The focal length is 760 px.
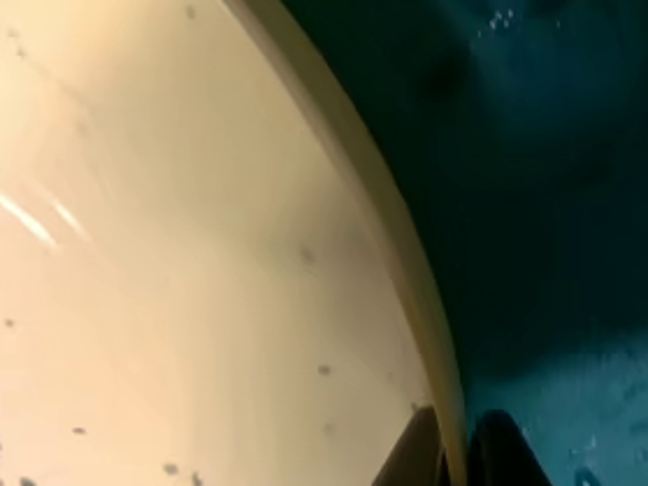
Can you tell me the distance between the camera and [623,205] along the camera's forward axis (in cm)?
8.5

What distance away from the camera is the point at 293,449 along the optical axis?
4.47 inches

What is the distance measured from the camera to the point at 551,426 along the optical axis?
10.4cm

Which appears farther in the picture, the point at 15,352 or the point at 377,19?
the point at 15,352

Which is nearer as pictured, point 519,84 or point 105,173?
point 519,84

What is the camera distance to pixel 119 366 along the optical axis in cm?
12.2

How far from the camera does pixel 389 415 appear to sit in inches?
4.02

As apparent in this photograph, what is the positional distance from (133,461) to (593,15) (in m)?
0.099

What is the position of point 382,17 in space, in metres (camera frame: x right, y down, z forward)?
(0.007, -0.026, 0.087)

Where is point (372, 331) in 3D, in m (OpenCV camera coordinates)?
(0.007, 0.011, 0.099)

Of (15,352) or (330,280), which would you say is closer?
(330,280)

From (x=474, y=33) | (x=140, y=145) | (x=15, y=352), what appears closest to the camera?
(x=474, y=33)

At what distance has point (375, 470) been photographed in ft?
0.353

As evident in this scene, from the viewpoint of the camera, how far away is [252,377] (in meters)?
0.111

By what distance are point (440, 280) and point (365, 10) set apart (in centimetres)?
3.6

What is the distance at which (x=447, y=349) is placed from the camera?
10.1cm

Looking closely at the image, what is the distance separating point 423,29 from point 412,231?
26 millimetres

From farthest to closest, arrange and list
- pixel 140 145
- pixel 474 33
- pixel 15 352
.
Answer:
1. pixel 15 352
2. pixel 140 145
3. pixel 474 33

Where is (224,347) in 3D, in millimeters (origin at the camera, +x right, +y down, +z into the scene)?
(-13, 14, 111)

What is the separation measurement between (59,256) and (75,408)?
0.027 m

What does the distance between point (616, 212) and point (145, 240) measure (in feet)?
0.208

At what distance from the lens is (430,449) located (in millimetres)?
81
